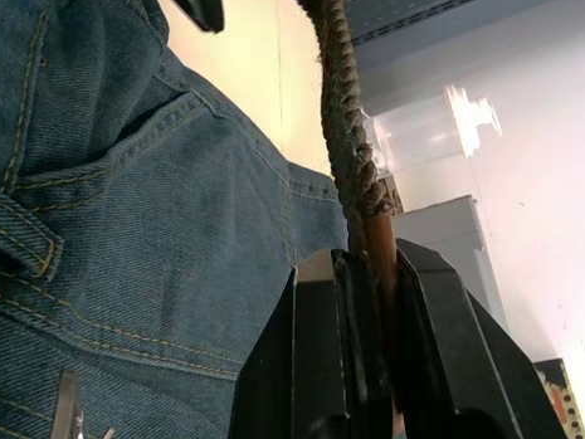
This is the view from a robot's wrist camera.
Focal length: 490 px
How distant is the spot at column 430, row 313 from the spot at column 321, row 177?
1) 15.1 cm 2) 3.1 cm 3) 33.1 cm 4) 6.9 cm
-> 3)
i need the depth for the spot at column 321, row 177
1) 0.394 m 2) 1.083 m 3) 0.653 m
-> 1)
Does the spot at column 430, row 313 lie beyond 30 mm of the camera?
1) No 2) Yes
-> 2)
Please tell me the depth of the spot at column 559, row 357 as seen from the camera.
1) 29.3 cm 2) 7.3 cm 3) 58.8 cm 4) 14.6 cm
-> 3)
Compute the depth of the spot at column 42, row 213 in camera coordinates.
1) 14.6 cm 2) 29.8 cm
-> 1)
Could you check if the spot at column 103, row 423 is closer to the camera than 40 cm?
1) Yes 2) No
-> 1)
